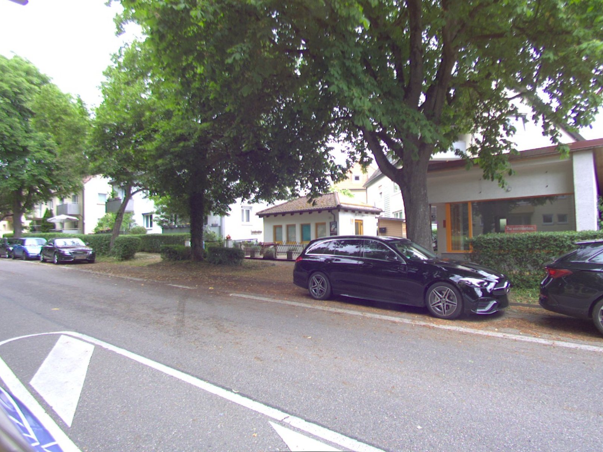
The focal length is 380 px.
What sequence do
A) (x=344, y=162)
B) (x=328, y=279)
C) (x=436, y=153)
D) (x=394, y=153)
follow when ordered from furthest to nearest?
(x=344, y=162) > (x=394, y=153) > (x=436, y=153) > (x=328, y=279)

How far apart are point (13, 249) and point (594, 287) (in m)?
30.7

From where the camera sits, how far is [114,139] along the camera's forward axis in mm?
14663

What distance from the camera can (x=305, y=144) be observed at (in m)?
11.6

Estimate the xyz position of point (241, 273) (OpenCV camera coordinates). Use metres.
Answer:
(-2.34, 1.79, 14.80)

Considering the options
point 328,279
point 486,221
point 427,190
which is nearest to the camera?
point 328,279

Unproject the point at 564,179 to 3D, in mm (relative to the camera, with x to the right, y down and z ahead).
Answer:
(8718, -1503, 12084)

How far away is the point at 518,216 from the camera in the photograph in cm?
1719

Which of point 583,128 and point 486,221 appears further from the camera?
point 486,221

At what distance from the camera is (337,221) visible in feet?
68.9

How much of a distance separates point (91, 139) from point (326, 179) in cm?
942

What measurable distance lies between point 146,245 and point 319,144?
21.2 metres

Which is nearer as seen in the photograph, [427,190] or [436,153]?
[427,190]

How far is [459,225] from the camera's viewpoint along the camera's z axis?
1562 centimetres

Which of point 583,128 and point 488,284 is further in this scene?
point 583,128

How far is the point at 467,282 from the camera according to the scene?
6.17 m

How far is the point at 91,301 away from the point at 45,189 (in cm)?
3752

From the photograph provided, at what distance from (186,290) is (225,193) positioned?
967 cm

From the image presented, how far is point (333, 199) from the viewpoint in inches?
881

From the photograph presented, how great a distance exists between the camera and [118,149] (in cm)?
1490

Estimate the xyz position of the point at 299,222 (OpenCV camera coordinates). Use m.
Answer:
(-0.12, -0.24, 22.83)

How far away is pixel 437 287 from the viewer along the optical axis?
21.4 feet

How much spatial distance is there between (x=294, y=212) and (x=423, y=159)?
13.2m
